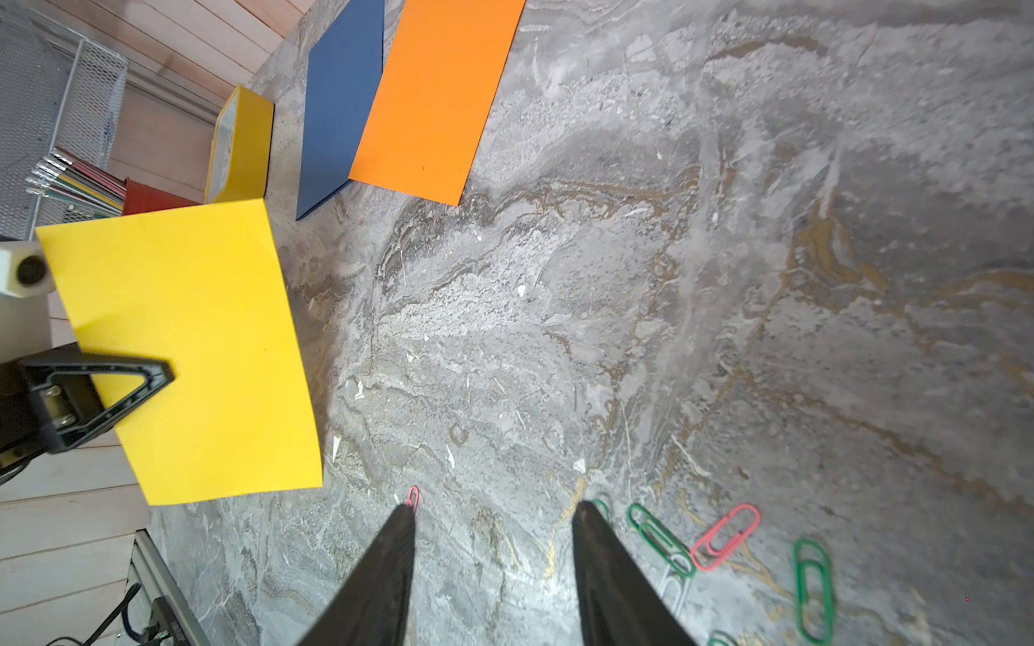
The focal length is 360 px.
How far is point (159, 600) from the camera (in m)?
0.469
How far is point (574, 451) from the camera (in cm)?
16.8
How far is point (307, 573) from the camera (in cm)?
28.7
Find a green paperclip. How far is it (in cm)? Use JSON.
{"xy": [805, 563], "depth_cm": 11.5}
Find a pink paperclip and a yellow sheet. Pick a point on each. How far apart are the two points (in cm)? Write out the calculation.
Pink paperclip: at (738, 539), depth ~ 12.6 cm
Yellow sheet: at (170, 283), depth ~ 24.7 cm
Gap in the image plane ~ 32.2 cm
Depth gap = 24.7 - 12.6 = 12.1 cm
Straight-line distance = sqrt(gap in the image plane**2 + depth gap**2) = sqrt(32.2**2 + 12.1**2) = 34.4 cm
